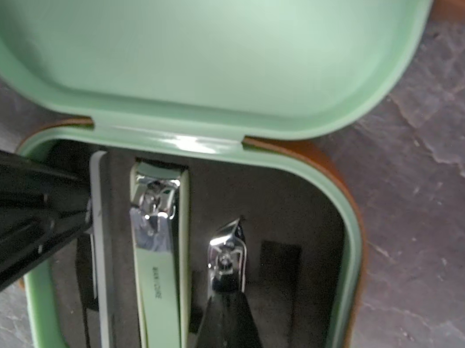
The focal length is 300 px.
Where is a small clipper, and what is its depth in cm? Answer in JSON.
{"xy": [159, 211], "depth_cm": 9.2}
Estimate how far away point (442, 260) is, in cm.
9.3
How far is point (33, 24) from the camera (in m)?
0.080
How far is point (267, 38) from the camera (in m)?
0.071
